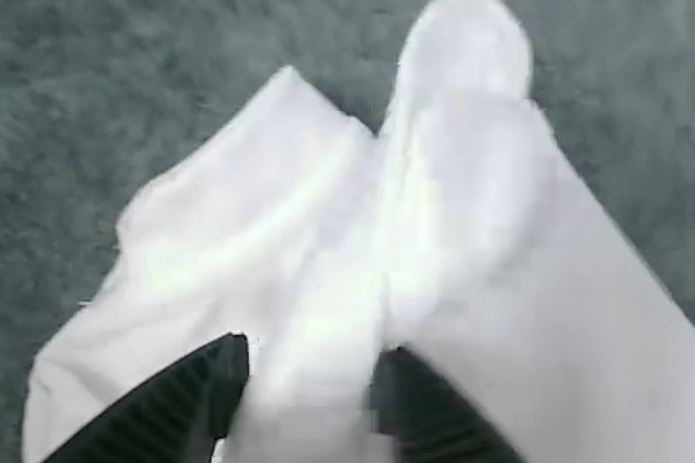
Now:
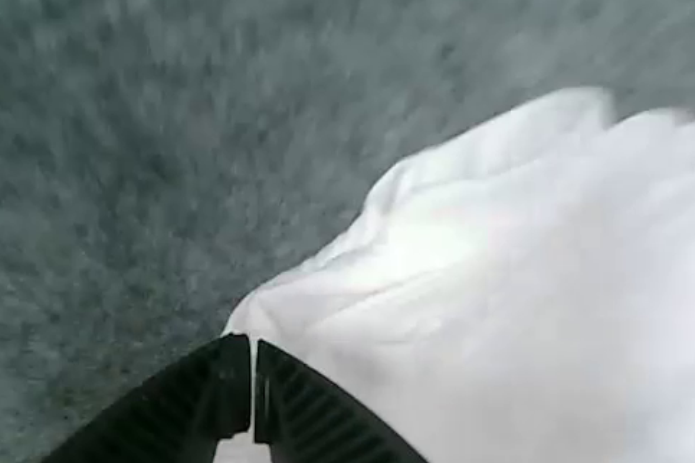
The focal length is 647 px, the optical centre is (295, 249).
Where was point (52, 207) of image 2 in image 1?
out of view
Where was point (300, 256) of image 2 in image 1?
[52, 326]
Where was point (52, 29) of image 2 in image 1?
out of view
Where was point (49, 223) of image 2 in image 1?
out of view
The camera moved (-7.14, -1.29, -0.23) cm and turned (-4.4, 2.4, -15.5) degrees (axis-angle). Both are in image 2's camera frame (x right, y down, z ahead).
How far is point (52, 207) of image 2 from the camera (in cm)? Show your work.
In image 1: out of view, so can't triangulate
Estimated depth: about 15.9 cm
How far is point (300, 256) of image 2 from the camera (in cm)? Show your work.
In image 1: (52, 326)
Lens distortion: small
With the camera's turn undone = (52, 326) rotated by (4.4, -2.4, 15.5) degrees = (16, 205)
Parallax in x = 16 - 300 = -284 px
Pixels from centre = 16 - 295 = -279 px
Depth = (focal length * move right - pixels from centre * move ahead) / parallax = (647 * (-7.14) - (-279) * (-0.23)) / (-284) = (-4619.58 - 64.17) / (-284) = -4683.75 / (-284) = 16.5 cm
